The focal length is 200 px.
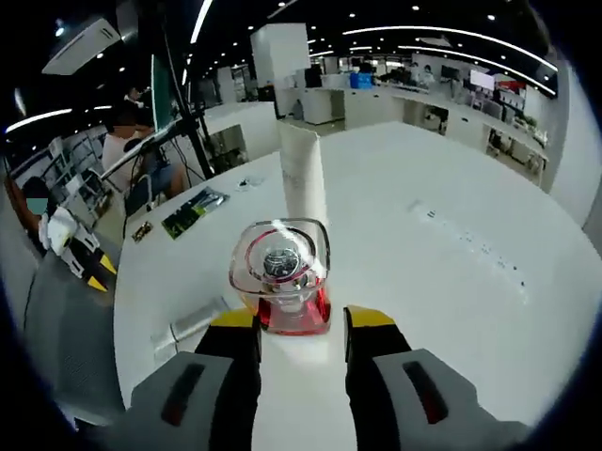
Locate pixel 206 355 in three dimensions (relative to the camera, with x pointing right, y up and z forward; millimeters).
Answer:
(-36, -50, 55)

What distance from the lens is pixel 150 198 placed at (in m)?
1.259

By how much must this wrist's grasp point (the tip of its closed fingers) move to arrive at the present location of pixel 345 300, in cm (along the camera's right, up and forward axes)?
(4.0, -3.9, 9.3)

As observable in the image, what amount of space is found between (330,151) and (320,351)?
0.513 m

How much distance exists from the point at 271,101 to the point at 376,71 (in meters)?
2.954

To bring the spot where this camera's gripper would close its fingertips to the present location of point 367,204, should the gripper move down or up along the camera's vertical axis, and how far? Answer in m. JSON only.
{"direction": "up", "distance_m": 0.087}

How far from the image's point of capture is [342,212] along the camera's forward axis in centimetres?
34.1

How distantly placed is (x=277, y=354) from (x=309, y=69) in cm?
392.9

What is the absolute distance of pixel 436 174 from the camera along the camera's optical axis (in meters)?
0.407

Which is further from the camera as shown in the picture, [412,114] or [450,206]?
[412,114]

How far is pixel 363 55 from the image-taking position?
3757 millimetres

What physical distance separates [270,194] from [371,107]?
2.533m

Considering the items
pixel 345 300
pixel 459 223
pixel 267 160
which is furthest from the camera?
pixel 267 160

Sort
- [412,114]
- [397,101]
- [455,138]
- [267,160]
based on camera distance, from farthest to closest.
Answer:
[412,114]
[397,101]
[455,138]
[267,160]

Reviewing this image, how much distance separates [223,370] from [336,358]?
16.1 cm

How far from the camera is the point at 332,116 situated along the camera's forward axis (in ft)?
11.318

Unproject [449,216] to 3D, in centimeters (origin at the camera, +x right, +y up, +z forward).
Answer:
(27.1, 0.9, 29.6)

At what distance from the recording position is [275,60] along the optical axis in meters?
3.220

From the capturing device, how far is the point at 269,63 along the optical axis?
3297 mm

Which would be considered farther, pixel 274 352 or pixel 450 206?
pixel 450 206

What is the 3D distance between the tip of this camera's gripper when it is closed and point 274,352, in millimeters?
110

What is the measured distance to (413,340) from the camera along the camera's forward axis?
0.539 ft

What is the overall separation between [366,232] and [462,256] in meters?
0.165

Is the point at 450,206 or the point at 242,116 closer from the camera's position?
the point at 450,206

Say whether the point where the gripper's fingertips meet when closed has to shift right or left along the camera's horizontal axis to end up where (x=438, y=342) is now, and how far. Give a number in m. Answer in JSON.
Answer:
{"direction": "right", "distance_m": 0.141}

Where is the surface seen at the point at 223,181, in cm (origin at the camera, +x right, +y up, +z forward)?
(-21.4, 10.8, 50.2)

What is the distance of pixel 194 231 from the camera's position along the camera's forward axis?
356 mm
